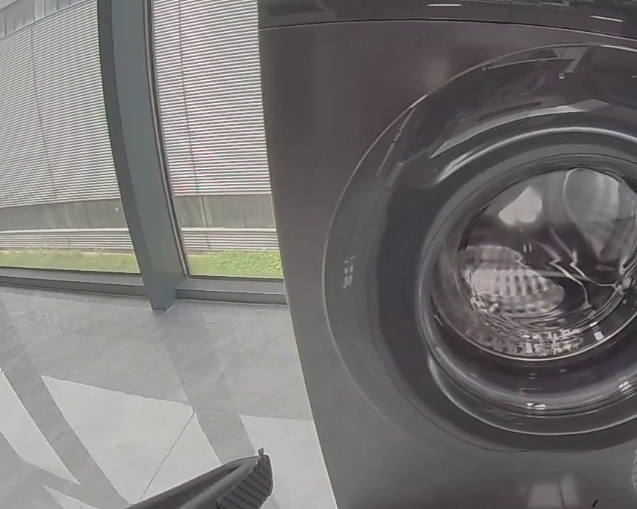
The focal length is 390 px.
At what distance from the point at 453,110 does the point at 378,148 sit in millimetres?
69

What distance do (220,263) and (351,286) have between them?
3.767ft

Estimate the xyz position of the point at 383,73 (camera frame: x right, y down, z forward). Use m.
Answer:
(0.047, -0.151, 0.303)

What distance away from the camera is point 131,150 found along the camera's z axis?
1.19 metres

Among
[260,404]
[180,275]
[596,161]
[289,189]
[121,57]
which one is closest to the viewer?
[596,161]

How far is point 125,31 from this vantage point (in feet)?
3.51

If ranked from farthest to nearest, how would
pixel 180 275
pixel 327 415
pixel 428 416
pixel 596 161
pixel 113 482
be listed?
pixel 180 275 → pixel 113 482 → pixel 327 415 → pixel 428 416 → pixel 596 161

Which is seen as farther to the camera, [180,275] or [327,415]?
[180,275]

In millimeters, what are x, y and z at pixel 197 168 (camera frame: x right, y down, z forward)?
(-412, -281, 1314)

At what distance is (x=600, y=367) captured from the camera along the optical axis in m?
0.38

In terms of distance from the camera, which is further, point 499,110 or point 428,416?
point 428,416

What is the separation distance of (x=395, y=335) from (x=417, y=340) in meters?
0.03

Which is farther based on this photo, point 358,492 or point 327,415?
point 358,492

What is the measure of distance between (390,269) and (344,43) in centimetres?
20.5

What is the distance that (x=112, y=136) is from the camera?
46.01 inches

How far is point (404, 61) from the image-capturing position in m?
0.29

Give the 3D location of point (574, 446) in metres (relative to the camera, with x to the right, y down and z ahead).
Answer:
(0.322, 0.262, 0.399)

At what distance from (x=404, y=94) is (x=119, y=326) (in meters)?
1.32

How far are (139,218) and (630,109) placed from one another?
4.323 feet

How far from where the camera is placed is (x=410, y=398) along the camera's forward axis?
1.397 feet

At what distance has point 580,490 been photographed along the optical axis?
43.2 cm

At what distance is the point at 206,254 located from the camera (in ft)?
4.74

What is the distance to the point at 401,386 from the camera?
16.47 inches
